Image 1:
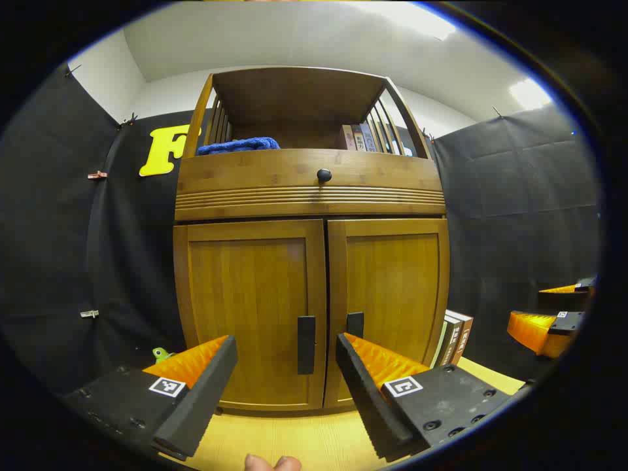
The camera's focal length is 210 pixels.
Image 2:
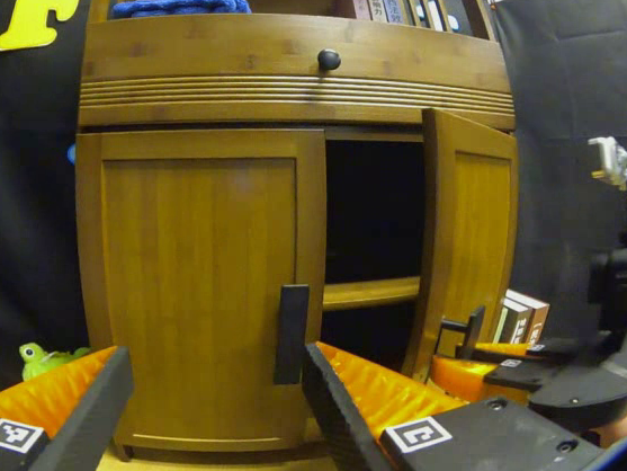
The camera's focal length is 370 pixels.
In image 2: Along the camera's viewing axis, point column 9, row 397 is 77 mm out.
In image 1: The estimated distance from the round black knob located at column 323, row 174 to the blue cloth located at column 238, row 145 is 225 mm.
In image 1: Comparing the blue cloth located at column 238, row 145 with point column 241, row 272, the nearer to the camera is point column 241, row 272.
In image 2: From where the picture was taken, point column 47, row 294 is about 719 mm away.
